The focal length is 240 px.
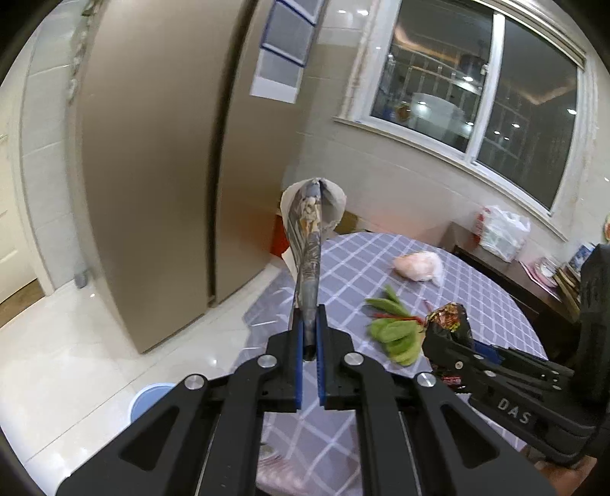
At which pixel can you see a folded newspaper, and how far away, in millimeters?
[310, 244], 122 millimeters

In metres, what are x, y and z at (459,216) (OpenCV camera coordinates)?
(0.841, -0.213, 1.078)

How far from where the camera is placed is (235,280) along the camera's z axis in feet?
3.737

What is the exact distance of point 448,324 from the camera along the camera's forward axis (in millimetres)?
153

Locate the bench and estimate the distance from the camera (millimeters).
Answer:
(496,305), 370 millimeters

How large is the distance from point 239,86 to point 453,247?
98.0 cm

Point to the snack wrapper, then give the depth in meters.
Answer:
(450, 324), 0.153 meters

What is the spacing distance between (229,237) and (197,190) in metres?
0.295

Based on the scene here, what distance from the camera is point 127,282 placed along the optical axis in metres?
0.569

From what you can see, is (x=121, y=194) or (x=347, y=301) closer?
(x=347, y=301)

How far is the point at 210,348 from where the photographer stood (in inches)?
34.81

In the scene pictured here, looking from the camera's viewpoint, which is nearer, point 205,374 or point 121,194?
point 121,194

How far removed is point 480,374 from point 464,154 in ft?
4.557

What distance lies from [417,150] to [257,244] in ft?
3.266

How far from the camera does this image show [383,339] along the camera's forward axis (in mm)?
232

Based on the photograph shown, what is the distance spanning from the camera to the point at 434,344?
0.450 ft

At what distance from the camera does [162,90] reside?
393 millimetres

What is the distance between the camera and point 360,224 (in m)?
1.416

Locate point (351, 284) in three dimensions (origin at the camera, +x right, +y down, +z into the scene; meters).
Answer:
(0.063, 0.041, 0.322)
